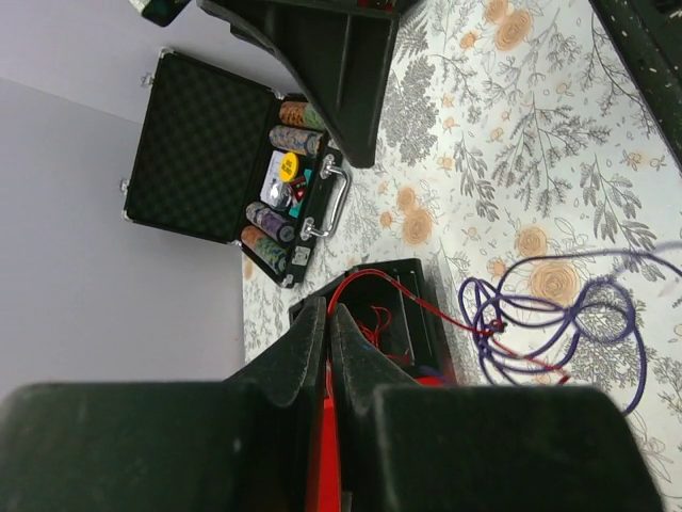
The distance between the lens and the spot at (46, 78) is 75.1 cm.
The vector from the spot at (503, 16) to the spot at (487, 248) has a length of 24.3 cm.
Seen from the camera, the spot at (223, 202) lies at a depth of 78.6 cm.
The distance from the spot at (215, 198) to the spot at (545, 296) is 60.2 cm.
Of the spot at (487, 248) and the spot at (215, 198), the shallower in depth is the spot at (487, 248).
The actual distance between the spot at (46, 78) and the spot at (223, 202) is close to 38.6 cm.
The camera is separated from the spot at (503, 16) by 42.7 cm.
